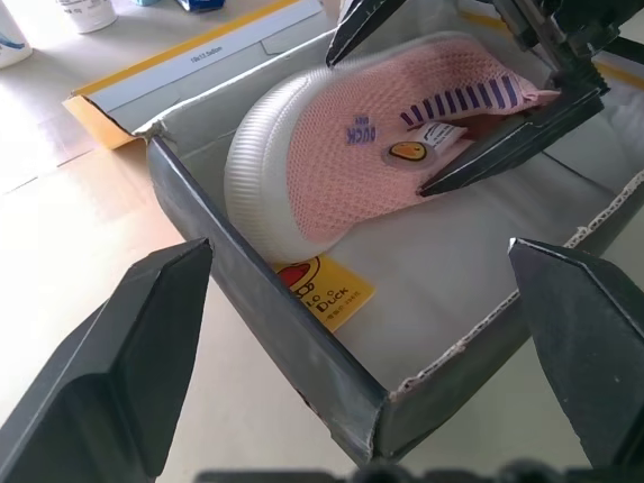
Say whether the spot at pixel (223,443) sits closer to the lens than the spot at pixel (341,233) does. yes
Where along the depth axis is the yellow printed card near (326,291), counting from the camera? ~19.4 centimetres
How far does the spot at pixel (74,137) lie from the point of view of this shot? ~29.1 centimetres
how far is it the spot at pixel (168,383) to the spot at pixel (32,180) ~25.3 centimetres
